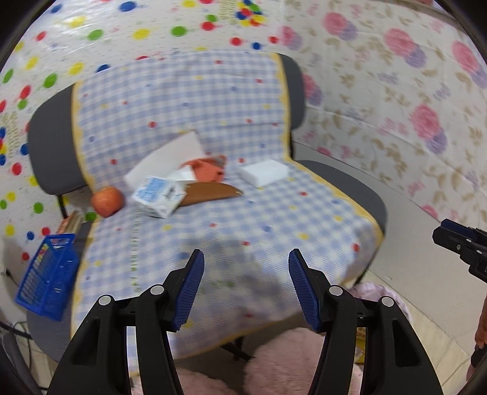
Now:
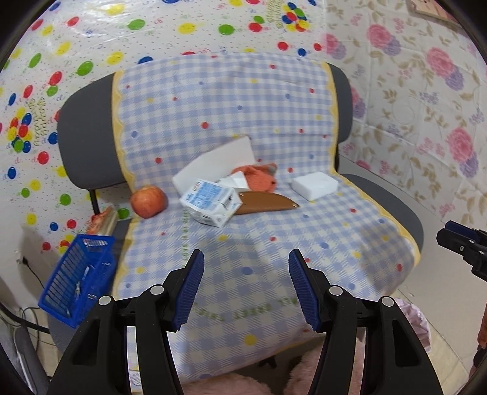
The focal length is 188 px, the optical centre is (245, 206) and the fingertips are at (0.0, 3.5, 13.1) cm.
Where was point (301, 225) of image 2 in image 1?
[245, 211]
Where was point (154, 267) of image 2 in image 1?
[109, 260]
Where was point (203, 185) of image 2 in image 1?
[152, 181]
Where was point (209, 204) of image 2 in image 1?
[156, 197]
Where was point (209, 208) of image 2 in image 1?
[156, 201]
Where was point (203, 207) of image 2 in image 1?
[151, 201]
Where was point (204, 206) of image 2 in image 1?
[152, 199]
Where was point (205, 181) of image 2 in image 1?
[154, 177]
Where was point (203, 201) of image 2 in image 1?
[152, 196]
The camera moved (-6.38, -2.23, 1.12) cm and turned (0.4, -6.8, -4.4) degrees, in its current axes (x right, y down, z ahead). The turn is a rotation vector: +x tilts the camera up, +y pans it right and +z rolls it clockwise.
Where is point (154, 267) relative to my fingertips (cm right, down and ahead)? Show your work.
Same point in image 1: (109, 260)
Lens distortion: too large to triangulate
Estimated depth ≈ 27.4 cm
Right of the camera ≈ -15.0 cm
Down from the camera ≈ 10.1 cm
Offset = (right, down, depth) − fingertips = (-15.0, 10.1, 27.4) − (0.0, 3.5, 13.1) = (-15.0, 6.6, 14.3) cm
Between the fingers? no
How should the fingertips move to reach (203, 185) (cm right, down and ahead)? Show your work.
Same point in image 1: (152, 181)
Lens distortion: too large to triangulate
Estimated depth ≈ 36.3 cm
Right of the camera ≈ -8.2 cm
Down from the camera ≈ -4.2 cm
Offset = (right, down, depth) − fingertips = (-8.2, -4.2, 36.3) − (0.0, 3.5, 13.1) = (-8.2, -7.7, 23.2) cm
Between the fingers? no
